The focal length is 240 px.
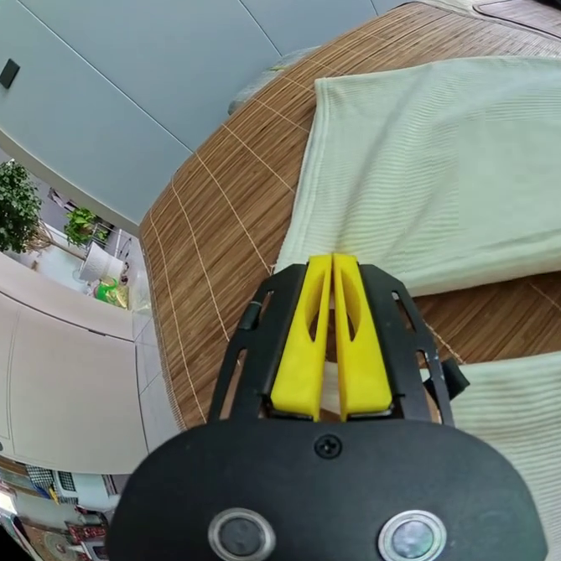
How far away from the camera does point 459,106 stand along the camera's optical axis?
13.6cm

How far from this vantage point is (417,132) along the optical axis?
15.6cm

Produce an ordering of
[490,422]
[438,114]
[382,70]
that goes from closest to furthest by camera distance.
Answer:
[490,422] → [438,114] → [382,70]

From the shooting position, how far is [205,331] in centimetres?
23.0

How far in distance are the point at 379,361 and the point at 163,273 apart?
1.039ft

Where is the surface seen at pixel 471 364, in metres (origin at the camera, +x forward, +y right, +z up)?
(0.096, 0.101, -0.049)

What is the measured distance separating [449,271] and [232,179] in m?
0.27

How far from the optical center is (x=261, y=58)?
0.68 m

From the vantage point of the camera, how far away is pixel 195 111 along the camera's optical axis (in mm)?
769

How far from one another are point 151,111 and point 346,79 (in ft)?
2.77

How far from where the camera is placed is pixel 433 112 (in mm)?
151

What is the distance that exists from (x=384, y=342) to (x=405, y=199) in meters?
0.12

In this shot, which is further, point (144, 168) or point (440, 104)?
point (144, 168)

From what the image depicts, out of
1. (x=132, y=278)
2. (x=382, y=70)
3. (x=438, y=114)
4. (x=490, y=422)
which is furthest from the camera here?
(x=132, y=278)

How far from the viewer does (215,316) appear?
22.8 centimetres

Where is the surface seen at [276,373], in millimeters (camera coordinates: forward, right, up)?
(73, -2, -29)

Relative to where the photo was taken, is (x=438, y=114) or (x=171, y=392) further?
(x=171, y=392)

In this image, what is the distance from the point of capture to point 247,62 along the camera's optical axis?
681 mm

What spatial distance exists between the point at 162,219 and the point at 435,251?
0.38 meters

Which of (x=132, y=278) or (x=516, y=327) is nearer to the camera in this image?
(x=516, y=327)

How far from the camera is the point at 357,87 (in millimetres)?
214

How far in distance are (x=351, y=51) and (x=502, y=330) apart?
416mm

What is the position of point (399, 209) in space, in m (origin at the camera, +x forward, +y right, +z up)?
(0.148, 0.084, 0.051)
